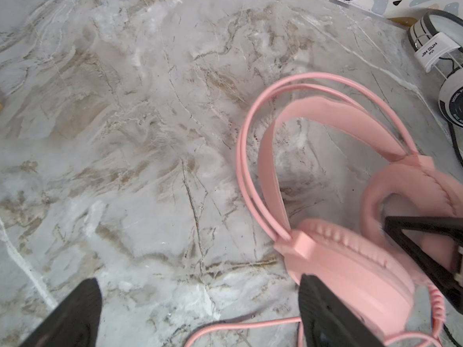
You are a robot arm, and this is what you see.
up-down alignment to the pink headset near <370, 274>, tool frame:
down 3.5 in
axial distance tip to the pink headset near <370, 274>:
3.1 in
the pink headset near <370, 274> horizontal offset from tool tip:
right 5.2 in
